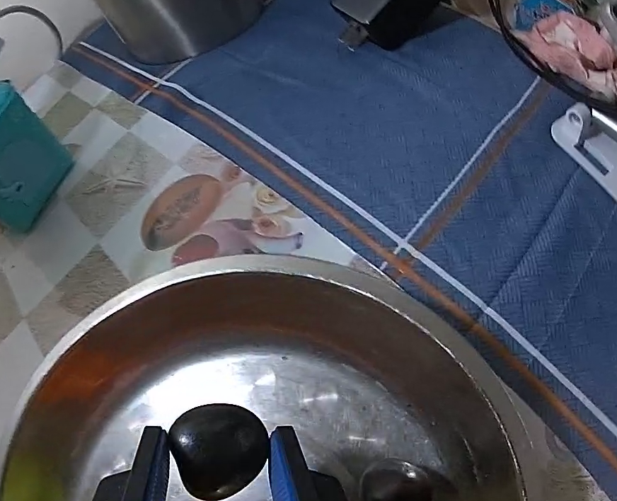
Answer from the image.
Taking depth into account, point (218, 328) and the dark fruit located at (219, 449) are 8 cm apart.
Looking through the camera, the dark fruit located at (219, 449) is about 10 cm away.
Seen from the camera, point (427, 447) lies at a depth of 15 cm.
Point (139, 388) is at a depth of 18 cm.
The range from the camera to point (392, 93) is 24 cm.
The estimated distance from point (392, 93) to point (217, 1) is 15 cm.
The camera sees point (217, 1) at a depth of 28 cm.
